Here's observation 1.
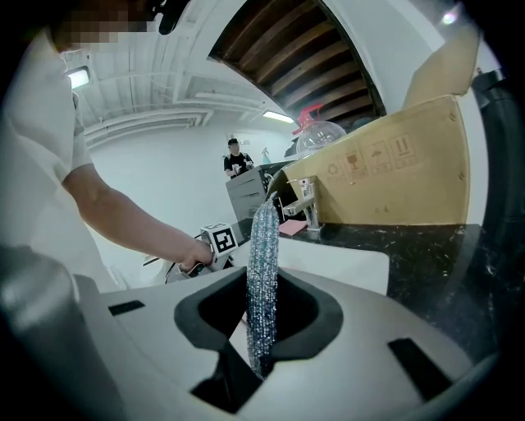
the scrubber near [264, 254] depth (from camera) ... 0.09 meters
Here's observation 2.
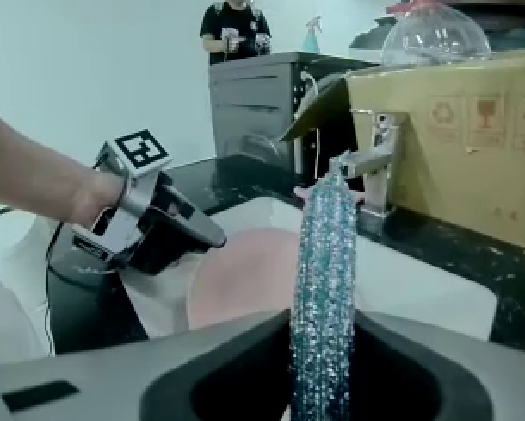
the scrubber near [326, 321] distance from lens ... 0.09 meters
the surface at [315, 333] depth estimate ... 0.09 meters
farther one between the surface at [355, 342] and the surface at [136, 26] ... The surface at [136, 26]
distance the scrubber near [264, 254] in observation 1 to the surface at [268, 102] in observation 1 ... 3.26 meters
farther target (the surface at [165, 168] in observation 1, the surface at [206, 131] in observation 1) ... The surface at [206, 131] in observation 1
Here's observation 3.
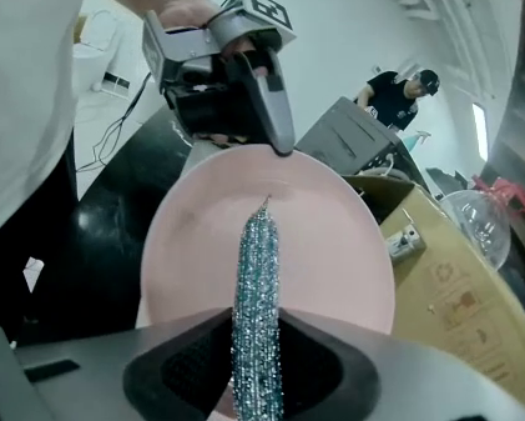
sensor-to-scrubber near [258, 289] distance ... 0.09 meters
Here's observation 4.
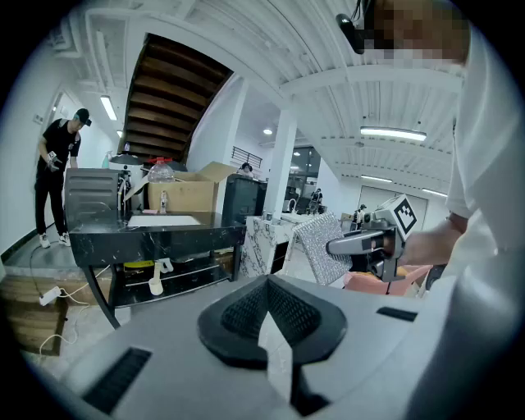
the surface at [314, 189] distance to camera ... 5.67 meters
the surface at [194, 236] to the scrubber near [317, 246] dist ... 0.66 meters
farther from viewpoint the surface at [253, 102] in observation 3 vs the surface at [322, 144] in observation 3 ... The surface at [322, 144] in observation 3
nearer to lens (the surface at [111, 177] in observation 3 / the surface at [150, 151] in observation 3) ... The surface at [111, 177] in observation 3
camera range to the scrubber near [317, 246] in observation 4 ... 0.20 meters
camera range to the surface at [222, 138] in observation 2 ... 1.11 meters
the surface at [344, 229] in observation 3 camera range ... 0.21 meters
